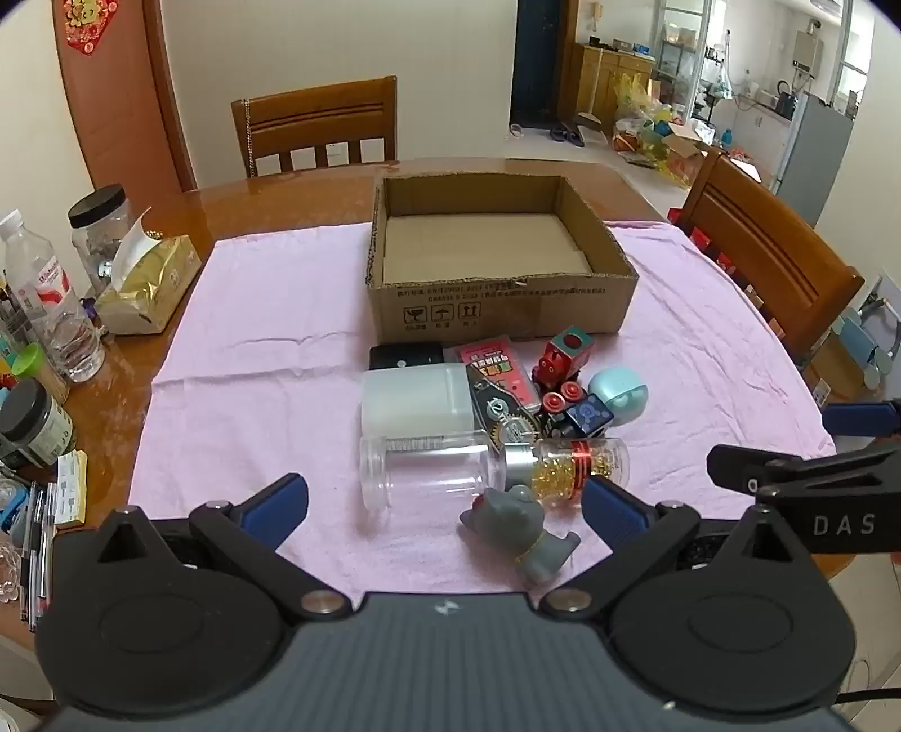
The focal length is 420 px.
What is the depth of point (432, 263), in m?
0.471
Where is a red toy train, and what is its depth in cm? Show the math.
Pixel: (562, 358)
Endpoints: (540, 391), (582, 331)
Apparent size = √((582 - 540)² + (391 - 331)²) = 73 px
Actual size ≈ 6.6 cm
Depth = focal length × actual size / apparent size = 420 × 6.6 / 73 = 38.0 cm
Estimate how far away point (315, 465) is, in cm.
32.3
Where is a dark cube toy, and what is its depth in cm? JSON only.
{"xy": [585, 413], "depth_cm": 32.9}
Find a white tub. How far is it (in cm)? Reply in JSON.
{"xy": [416, 400], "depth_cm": 31.8}
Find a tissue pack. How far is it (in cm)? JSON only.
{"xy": [148, 288], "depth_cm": 39.3}
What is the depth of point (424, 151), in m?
2.081
